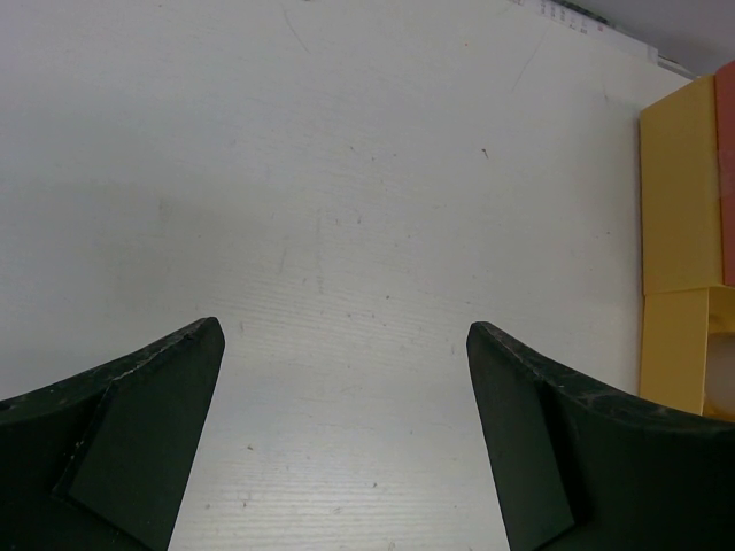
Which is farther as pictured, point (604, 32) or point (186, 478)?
point (604, 32)

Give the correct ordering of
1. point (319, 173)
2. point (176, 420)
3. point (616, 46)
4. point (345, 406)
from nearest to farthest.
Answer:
1. point (176, 420)
2. point (345, 406)
3. point (319, 173)
4. point (616, 46)

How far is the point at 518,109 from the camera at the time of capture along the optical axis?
1.390ft

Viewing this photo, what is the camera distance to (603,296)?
422 mm

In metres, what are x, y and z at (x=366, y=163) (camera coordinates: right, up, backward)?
(0.006, 0.093, -0.363)

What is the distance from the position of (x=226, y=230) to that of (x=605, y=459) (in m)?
0.290

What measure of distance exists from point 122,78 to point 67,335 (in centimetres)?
17.9

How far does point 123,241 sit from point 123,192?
0.111 ft

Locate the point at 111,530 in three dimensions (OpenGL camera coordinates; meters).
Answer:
(-0.048, -0.049, -0.086)

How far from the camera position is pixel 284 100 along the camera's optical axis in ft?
1.141

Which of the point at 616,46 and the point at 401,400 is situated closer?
the point at 401,400

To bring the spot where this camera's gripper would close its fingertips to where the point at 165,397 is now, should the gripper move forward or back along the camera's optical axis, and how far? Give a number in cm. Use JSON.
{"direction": "back", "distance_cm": 4.1}

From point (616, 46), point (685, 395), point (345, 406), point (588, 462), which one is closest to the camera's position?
point (588, 462)

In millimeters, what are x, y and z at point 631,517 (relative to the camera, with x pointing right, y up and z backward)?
(39, -34, -64)

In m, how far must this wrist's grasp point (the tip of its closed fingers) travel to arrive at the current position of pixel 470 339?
0.043

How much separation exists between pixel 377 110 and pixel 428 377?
221 mm

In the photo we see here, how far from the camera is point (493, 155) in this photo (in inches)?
15.96

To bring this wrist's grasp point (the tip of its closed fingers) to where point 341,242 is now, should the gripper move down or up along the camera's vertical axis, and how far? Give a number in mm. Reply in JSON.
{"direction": "up", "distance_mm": 45}

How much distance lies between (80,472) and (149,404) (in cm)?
2.5

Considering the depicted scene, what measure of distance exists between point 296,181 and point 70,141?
0.152 meters

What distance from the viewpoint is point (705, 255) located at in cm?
38.0

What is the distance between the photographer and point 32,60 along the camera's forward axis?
0.967 feet

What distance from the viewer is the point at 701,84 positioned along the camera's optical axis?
0.409 meters

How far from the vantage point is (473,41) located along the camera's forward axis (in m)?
0.419

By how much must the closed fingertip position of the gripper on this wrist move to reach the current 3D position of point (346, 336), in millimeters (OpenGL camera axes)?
(-4, -26, -185)

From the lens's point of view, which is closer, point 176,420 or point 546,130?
point 176,420

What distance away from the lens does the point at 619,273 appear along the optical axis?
43.3cm
